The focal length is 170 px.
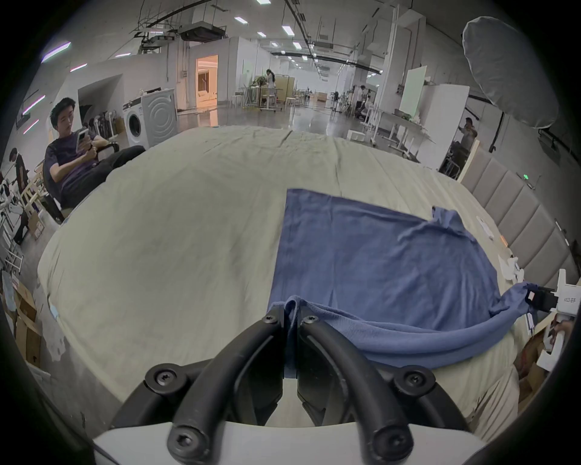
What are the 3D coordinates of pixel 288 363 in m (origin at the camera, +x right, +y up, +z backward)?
(-0.001, -0.080, -0.086)

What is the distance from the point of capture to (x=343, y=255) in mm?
287

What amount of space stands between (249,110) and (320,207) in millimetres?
5508

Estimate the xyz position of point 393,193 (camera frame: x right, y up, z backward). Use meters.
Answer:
(0.329, 0.127, -0.478)

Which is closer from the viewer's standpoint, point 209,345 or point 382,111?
point 209,345

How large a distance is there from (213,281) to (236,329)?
0.077 meters

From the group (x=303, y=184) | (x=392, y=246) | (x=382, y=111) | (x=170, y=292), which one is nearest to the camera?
(x=170, y=292)

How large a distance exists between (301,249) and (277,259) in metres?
0.045

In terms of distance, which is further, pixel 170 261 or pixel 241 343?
pixel 170 261

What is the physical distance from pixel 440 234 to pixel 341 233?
1.071 ft

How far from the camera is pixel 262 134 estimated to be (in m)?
0.746

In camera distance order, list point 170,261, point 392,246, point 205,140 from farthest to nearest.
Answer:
point 205,140 > point 392,246 > point 170,261

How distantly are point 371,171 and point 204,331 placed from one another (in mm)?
668

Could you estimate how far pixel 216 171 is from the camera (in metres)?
0.443

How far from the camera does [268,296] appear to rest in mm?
225

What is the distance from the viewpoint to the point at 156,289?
0.657 ft

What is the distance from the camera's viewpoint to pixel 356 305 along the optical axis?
0.742ft

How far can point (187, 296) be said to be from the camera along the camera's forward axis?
0.205 m

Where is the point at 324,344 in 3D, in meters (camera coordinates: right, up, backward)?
(0.015, -0.050, -0.067)

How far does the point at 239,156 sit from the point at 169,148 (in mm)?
422

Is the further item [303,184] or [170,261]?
[303,184]

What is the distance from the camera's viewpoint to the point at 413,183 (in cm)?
58.5

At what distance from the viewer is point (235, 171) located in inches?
17.76
